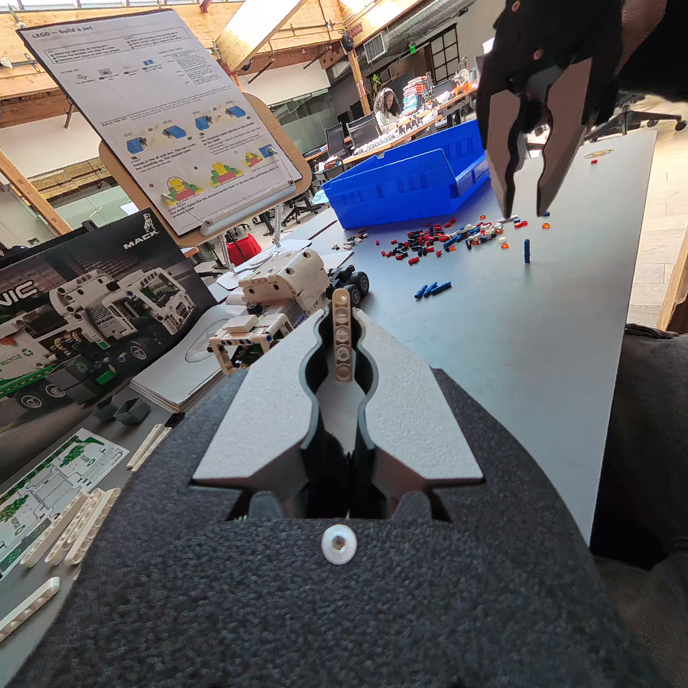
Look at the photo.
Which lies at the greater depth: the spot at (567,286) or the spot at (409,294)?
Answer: the spot at (409,294)
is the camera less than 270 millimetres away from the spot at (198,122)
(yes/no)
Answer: no
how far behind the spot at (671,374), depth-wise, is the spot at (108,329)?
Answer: about 96 millimetres
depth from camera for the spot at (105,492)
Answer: about 252 millimetres
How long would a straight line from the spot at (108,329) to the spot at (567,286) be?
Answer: about 550 millimetres
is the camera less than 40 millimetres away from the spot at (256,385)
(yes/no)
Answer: no
